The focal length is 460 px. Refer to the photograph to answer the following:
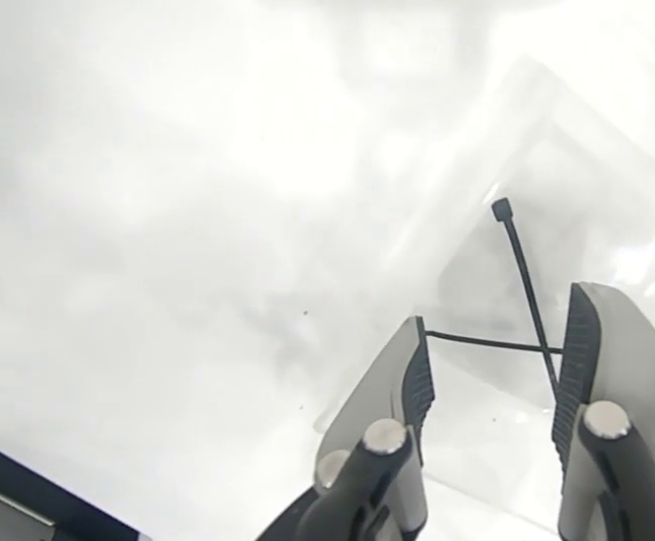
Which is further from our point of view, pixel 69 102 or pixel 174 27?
pixel 69 102

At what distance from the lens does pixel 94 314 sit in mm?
191

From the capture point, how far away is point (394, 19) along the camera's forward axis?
4.12 inches

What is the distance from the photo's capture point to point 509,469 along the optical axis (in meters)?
0.171

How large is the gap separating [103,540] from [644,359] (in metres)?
0.717

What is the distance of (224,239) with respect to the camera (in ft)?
0.506

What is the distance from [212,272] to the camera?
0.535ft

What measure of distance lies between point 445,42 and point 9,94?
4.31 inches

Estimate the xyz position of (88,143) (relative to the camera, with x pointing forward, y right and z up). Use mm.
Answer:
(152, -56, 31)

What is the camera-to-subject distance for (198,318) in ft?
0.581

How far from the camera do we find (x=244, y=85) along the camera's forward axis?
126 mm

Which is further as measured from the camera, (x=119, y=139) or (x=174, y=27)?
(x=119, y=139)

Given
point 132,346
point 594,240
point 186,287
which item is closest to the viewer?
point 594,240

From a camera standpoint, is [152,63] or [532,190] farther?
[152,63]

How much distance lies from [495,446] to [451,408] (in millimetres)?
28

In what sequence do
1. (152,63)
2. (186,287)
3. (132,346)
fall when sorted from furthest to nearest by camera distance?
(132,346), (186,287), (152,63)

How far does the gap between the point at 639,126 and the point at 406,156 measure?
0.189 feet

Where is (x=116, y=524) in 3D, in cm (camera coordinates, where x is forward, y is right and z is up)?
(62.3, -23.1, -30.2)

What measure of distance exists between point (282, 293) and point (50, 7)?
0.267 ft

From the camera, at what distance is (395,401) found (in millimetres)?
95

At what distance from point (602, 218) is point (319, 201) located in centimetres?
7.7

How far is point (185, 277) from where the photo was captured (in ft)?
0.552

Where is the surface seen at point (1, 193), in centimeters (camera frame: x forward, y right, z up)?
(17.1, -8.4, 1.9)
